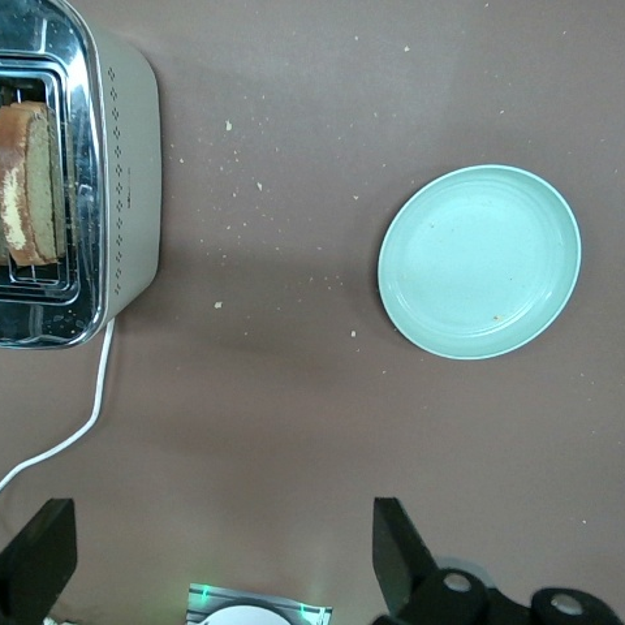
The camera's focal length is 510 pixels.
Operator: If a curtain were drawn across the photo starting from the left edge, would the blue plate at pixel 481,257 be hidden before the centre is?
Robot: no
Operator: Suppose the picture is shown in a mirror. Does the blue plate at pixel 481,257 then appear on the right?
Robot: no
